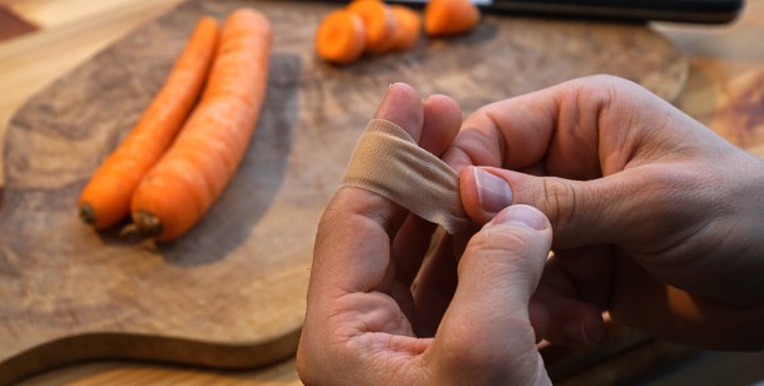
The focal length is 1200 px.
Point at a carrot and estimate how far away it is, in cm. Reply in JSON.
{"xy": [208, 134], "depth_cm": 60.3}
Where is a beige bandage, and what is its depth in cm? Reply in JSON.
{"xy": [406, 176], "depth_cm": 40.6}
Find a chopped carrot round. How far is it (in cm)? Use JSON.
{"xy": [341, 38], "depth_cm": 68.5}
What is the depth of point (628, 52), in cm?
69.1
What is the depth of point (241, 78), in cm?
64.9
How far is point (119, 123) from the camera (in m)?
0.646
